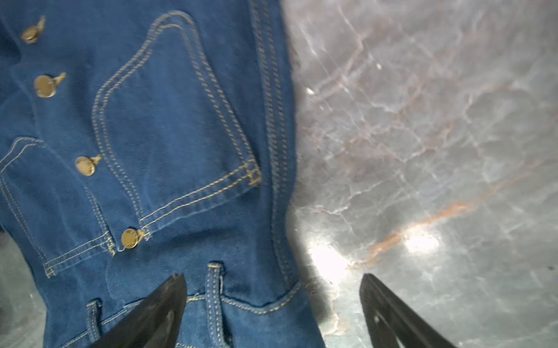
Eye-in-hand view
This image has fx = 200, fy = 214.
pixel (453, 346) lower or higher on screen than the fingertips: lower
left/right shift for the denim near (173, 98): 7 centimeters left
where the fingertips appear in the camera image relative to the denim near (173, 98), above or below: below
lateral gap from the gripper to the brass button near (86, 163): 15 centimeters left
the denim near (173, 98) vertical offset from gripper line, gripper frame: 7 centimeters up
